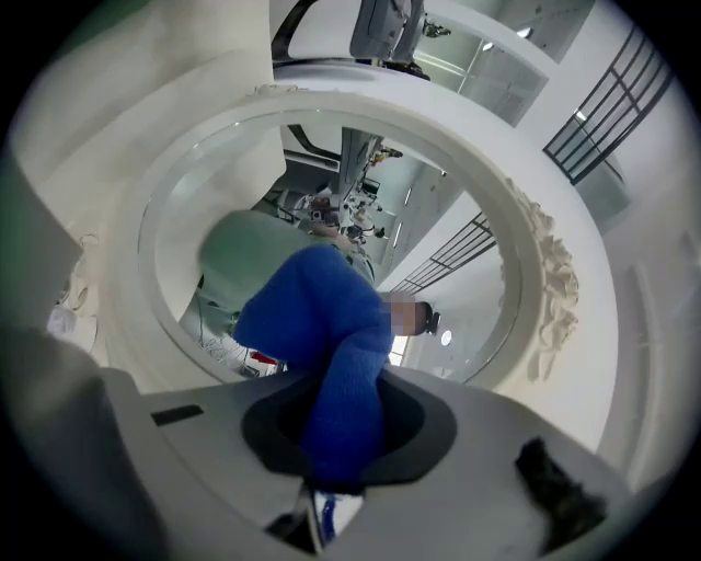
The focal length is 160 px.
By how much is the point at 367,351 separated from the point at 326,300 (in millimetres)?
40

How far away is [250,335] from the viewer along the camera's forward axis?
0.310ft

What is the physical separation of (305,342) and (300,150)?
0.983 metres

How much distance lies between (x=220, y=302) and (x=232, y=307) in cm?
5.6

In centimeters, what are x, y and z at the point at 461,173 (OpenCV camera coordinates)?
(19.8, -19.5, 23.7)

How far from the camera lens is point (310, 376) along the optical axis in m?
0.086

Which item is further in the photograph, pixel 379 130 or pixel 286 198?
pixel 286 198

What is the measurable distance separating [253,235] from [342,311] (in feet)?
1.885

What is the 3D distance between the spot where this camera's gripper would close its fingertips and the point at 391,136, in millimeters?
395

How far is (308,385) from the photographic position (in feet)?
0.257

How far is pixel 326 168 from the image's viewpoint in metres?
0.800

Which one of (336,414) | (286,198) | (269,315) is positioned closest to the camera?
(336,414)

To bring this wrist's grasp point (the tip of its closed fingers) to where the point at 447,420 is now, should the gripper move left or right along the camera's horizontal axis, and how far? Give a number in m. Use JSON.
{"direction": "right", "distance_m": 0.043}

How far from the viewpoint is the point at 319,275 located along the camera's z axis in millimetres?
107

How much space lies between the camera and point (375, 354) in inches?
3.56

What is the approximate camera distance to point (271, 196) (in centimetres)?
129.5

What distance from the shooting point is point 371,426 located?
0.215ft

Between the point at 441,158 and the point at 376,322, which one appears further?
the point at 441,158

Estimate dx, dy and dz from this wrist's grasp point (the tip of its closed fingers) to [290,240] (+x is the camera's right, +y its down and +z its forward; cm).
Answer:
(-21.7, -20.1, 46.7)

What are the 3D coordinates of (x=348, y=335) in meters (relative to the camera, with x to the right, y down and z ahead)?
(-0.002, 0.034, 0.099)

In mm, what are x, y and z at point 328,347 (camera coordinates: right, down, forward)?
(-15, 42, 100)

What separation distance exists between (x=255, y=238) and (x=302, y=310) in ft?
1.810

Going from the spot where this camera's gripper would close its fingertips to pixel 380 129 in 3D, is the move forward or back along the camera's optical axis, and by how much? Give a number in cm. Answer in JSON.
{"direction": "forward", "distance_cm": 15.9}

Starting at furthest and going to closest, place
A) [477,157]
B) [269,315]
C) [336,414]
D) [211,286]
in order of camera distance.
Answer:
[211,286], [477,157], [269,315], [336,414]

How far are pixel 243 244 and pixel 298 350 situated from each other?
563mm

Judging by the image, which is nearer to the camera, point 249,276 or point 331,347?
point 331,347

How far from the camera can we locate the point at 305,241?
59.1 centimetres
